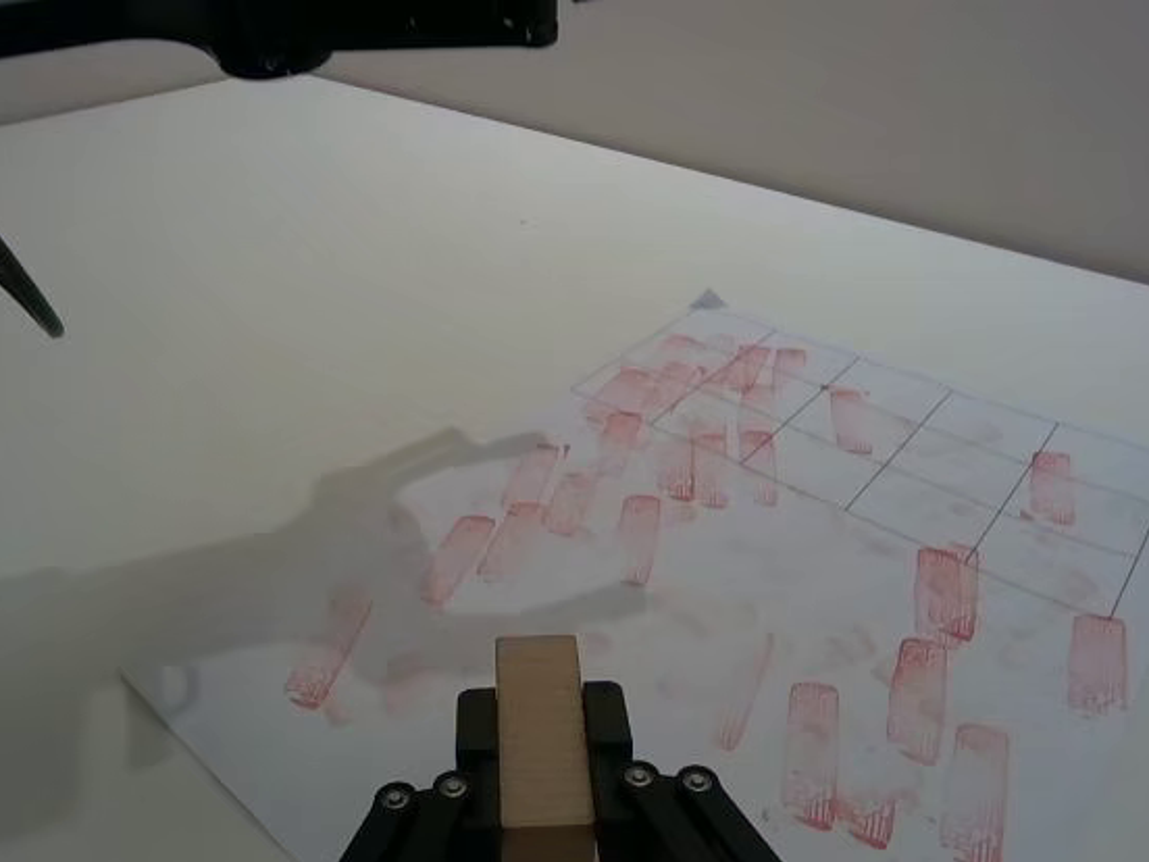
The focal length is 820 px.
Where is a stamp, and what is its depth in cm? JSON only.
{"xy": [542, 758], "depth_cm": 15.4}
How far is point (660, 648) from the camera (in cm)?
22.6
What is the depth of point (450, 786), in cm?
14.6
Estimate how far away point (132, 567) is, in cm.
25.4
